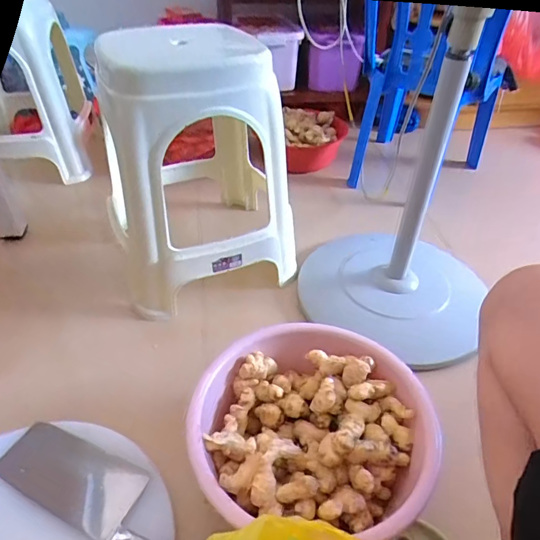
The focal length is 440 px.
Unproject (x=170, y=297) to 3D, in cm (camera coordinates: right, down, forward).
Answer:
(-18.6, 5.1, 82.9)

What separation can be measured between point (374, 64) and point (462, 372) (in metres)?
0.820

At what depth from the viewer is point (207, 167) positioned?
1.077 m

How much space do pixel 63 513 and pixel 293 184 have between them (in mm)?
932

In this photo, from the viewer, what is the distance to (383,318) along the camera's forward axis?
0.834 m

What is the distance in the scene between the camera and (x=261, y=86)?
26.93 inches

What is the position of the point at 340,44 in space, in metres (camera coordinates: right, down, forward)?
(0.199, -0.640, 1.251)

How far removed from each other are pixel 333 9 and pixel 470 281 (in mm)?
944

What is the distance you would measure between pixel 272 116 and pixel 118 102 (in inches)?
9.67

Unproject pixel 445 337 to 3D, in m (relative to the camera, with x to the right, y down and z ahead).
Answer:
(0.328, 0.127, 0.824)

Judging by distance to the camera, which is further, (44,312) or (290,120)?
(290,120)

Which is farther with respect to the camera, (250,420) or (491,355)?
(250,420)

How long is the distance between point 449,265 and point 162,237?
603mm

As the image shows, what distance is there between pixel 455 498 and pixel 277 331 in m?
0.338

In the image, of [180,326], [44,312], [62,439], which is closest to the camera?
[62,439]

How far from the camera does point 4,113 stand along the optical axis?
4.692 feet

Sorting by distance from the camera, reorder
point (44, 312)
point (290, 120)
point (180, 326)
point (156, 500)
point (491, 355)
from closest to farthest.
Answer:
point (491, 355) → point (156, 500) → point (180, 326) → point (44, 312) → point (290, 120)

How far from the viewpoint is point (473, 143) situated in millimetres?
1359

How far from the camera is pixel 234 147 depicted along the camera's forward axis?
1.026 meters

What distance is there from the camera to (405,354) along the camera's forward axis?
0.855m

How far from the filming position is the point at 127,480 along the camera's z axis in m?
0.592

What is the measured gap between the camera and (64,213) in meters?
1.221

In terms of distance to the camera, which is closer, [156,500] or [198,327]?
[156,500]
